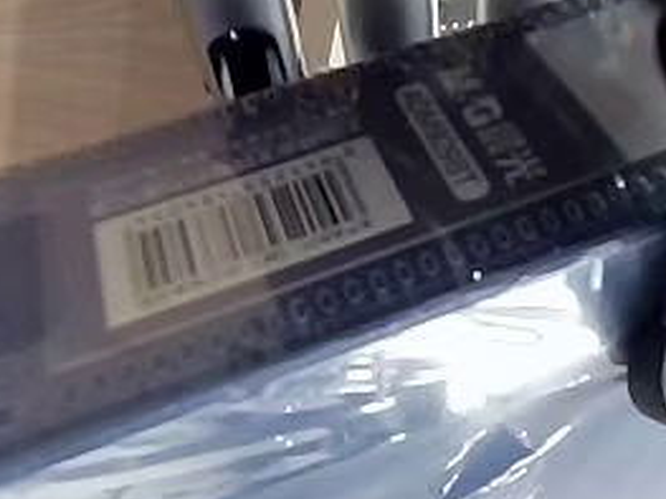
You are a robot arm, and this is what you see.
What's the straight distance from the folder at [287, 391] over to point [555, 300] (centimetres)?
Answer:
3.1 centimetres
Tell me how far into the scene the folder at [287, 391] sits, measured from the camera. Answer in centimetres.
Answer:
8.4 centimetres
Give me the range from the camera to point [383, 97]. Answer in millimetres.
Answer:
104 millimetres
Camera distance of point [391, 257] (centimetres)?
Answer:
8.8 centimetres
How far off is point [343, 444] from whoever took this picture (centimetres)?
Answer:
9.3 centimetres
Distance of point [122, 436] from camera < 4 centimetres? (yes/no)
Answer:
no
